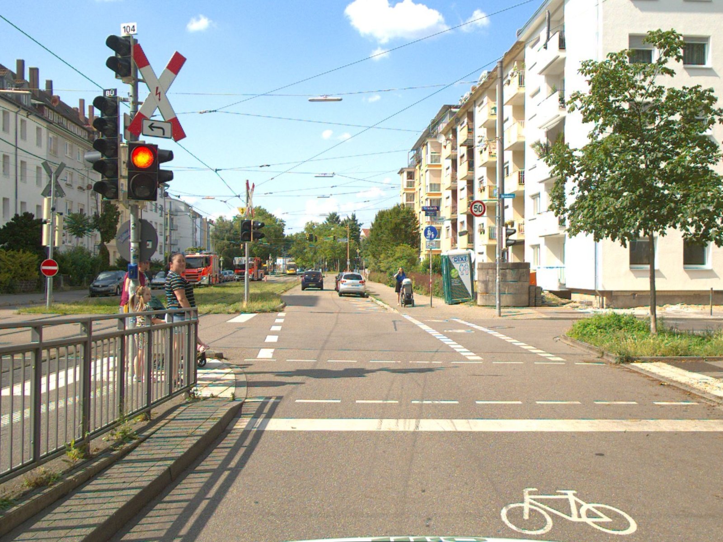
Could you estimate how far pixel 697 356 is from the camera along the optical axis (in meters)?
12.2

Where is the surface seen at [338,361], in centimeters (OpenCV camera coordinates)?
(-38, 144, 1226)

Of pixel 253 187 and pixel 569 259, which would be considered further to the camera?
pixel 569 259

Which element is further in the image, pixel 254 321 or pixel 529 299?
pixel 529 299

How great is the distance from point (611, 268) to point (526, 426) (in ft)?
83.8

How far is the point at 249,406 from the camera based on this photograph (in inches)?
317

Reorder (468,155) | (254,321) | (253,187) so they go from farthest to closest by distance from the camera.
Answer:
(468,155) → (253,187) → (254,321)

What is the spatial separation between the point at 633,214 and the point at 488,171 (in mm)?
40872

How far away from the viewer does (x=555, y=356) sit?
13.1 metres

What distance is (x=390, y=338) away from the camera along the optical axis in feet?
54.5

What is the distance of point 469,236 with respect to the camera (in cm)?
5828

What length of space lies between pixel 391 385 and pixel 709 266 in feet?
86.0

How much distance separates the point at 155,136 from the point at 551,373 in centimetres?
658

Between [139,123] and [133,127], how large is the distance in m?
0.10

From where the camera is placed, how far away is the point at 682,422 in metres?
7.17

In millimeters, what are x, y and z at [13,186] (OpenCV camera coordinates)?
(-27407, -6383, 58682)

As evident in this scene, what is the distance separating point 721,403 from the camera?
26.5 ft

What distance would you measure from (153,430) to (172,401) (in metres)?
1.65

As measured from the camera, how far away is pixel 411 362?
479 inches

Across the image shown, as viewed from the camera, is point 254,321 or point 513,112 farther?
point 513,112

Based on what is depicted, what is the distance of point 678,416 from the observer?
748 centimetres

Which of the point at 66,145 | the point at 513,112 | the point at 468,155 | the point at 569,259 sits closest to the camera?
the point at 569,259

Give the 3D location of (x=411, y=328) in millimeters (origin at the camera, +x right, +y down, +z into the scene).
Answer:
(1366, 1488, 19901)
